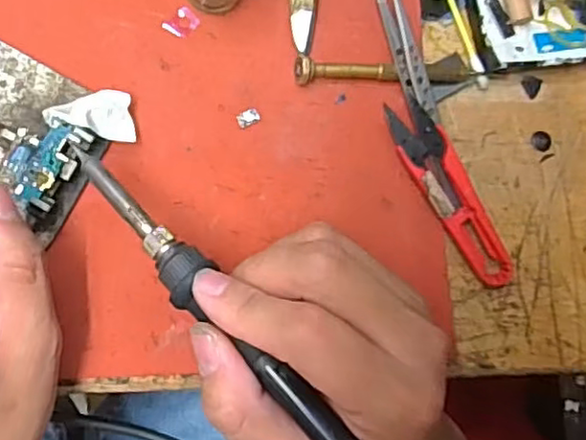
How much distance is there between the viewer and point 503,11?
1.204 feet

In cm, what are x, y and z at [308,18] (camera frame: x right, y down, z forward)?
(0.6, -10.1, 32.2)

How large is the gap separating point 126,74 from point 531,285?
0.229 metres

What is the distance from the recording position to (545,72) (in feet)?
1.226

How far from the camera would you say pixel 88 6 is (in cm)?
30.5

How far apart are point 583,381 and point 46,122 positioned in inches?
17.84

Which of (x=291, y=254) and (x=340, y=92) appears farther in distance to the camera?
(x=340, y=92)

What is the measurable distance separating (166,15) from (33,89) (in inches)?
2.97

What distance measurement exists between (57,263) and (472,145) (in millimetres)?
219

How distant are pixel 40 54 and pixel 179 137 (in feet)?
0.254

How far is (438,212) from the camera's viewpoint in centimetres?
33.6

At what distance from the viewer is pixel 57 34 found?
0.297 meters

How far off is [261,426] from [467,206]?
154 mm

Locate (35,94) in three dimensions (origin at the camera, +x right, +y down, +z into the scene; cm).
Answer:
(-12.1, -5.9, 29.0)

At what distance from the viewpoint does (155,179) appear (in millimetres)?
306

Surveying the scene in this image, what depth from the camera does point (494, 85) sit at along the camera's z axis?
36.6cm

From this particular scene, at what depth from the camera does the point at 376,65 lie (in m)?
0.334

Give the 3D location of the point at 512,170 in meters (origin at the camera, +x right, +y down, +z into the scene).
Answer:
(0.112, -0.028, 0.362)

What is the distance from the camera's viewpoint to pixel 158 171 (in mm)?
308
